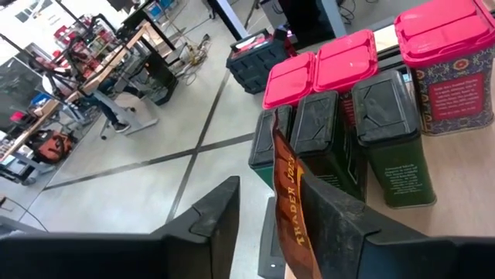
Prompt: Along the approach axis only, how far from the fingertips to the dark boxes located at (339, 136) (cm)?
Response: 6.2 cm

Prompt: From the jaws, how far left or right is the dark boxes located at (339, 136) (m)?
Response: 0.051 m right

